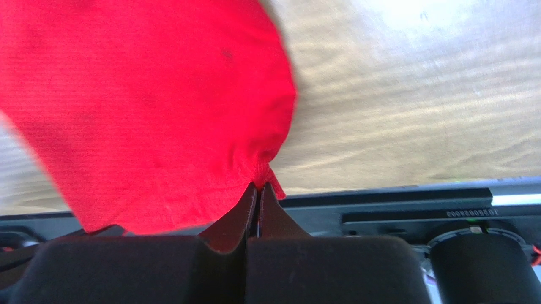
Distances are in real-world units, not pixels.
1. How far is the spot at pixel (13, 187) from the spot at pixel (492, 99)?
0.426 m
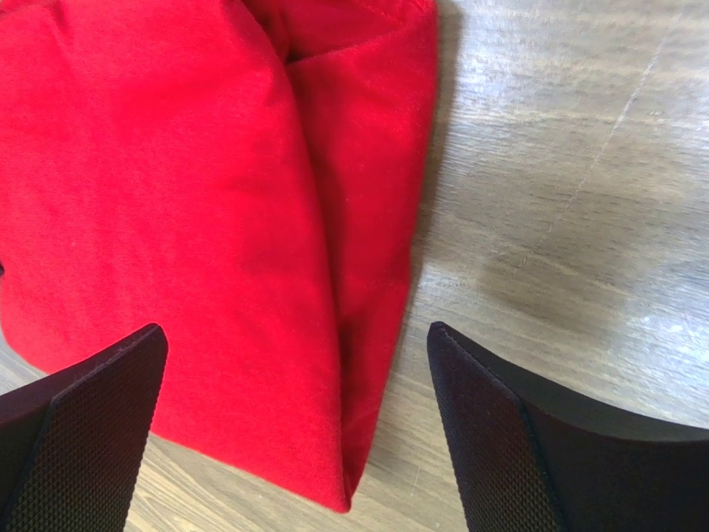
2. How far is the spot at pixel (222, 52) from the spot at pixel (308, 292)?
0.082 m
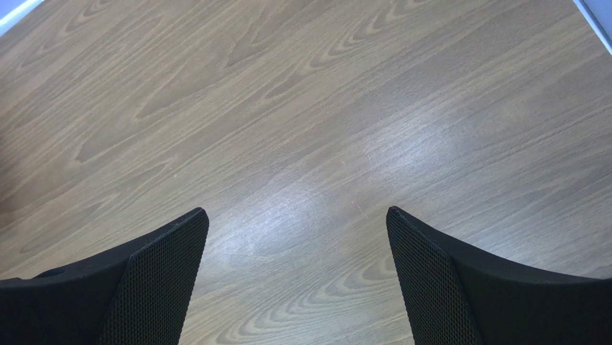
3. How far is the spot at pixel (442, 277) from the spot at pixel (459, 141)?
0.228 m
